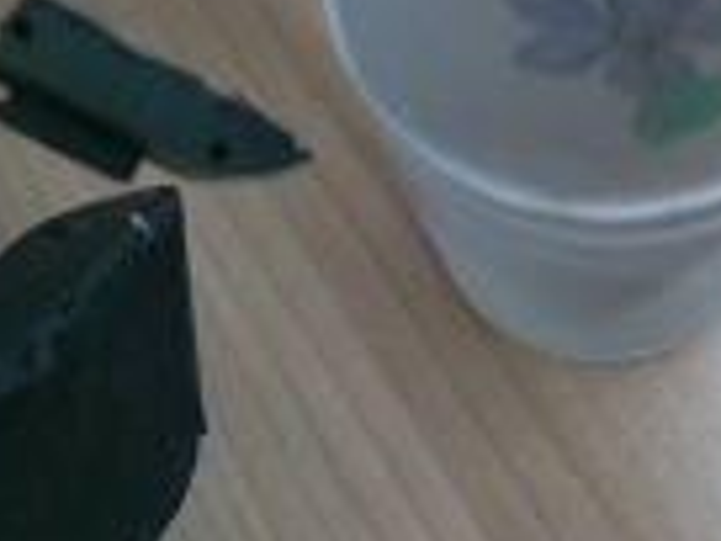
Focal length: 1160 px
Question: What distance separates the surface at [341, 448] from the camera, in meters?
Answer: 0.239 m

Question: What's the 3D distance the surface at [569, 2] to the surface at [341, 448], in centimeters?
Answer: 15.6 cm

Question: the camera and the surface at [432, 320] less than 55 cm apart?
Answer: Yes

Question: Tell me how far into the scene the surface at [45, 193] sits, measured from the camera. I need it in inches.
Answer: 10.4 in

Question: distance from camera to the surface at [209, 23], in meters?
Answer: 0.267 m

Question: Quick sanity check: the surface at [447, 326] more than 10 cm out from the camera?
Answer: Yes

